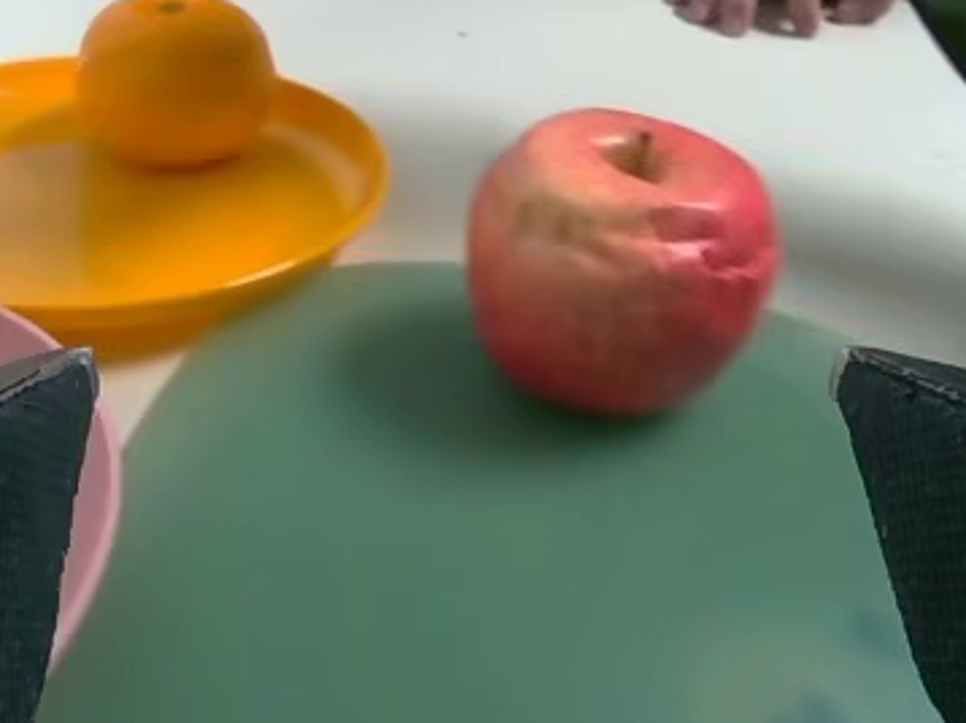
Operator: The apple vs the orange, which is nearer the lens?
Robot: That's the apple.
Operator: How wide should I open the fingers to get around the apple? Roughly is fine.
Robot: Something like 7 centimeters.
